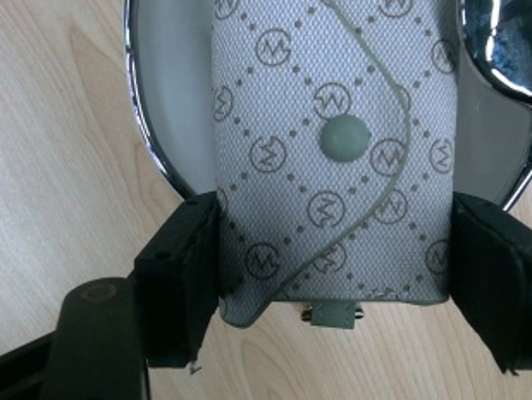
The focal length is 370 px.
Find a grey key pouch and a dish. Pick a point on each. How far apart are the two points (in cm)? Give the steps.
Grey key pouch: at (336, 149), depth ≈ 8.2 cm
Dish: at (142, 97), depth ≈ 11.4 cm
Offset across the image ≈ 6.0 cm
Depth offset = 11.4 - 8.2 = 3.2 cm
Straight-line distance = √(offset across the image² + depth offset²) = √(6.0² + 3.2²) = 6.8 cm
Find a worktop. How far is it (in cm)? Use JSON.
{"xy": [31, 159], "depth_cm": 17.3}
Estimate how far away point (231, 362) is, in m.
0.219
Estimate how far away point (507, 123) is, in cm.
10.5
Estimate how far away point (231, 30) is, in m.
0.080
